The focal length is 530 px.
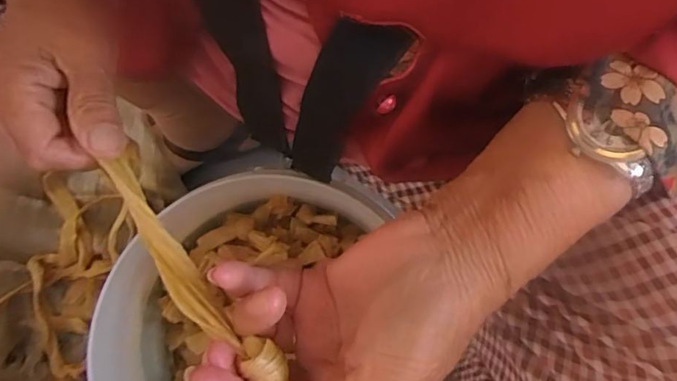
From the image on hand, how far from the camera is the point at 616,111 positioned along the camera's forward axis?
0.199 metres

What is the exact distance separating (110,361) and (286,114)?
0.811 feet

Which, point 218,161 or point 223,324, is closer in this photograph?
point 223,324

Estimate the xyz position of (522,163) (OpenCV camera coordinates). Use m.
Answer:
(0.078, -0.012, 0.218)

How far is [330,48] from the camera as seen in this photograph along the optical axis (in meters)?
0.245

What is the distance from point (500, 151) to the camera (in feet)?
0.755

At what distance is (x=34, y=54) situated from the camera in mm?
264

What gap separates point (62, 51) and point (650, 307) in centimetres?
29.9

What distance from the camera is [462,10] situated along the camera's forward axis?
0.179 m

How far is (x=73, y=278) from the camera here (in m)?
0.621

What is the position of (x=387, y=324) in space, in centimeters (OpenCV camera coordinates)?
(1.9, 5.1, 20.2)

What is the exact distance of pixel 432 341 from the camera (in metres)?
0.196

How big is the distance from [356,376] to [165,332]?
1.193 feet

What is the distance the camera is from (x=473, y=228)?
0.214 metres

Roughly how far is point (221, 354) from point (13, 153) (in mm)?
559

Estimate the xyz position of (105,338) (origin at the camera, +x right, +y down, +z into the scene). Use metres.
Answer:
(-0.174, 0.111, 0.417)

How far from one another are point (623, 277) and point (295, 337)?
0.154 meters

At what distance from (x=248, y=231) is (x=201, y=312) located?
25.6 cm

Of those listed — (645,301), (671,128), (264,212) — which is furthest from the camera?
(264,212)

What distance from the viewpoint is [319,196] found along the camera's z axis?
46.8 cm

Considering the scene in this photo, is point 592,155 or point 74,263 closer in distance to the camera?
point 592,155

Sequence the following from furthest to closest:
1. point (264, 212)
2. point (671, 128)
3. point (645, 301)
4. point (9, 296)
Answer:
point (9, 296) → point (264, 212) → point (645, 301) → point (671, 128)
